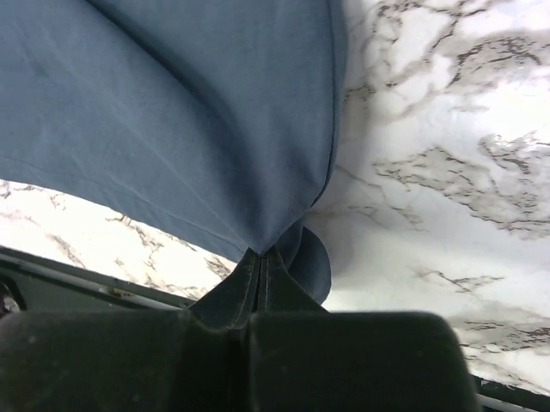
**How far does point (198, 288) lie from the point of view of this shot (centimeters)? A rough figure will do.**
24 cm

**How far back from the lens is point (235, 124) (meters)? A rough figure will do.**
0.16 m

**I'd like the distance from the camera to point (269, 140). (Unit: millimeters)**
152 mm

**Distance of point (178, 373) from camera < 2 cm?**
no

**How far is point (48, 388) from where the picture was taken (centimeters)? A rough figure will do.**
3 cm

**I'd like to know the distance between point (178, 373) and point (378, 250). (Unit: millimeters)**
143 mm

